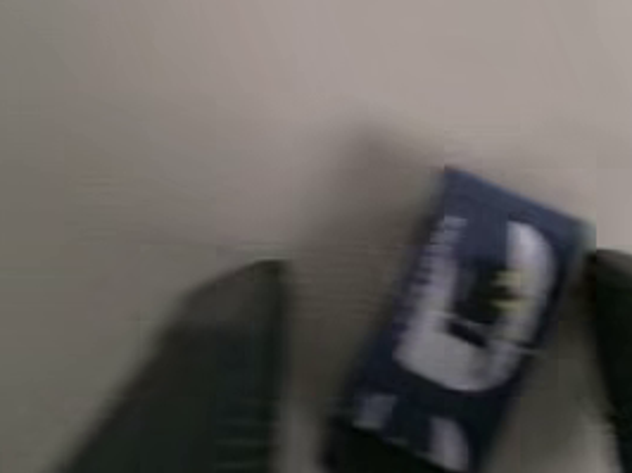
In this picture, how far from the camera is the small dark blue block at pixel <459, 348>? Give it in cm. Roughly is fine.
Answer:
9 cm
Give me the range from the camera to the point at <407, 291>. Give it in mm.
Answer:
88 mm
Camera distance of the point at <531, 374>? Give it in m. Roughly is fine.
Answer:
0.10 m
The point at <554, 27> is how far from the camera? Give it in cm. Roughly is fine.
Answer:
10 cm
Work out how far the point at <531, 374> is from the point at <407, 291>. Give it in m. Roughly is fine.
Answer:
0.02 m
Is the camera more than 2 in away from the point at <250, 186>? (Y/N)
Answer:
Y
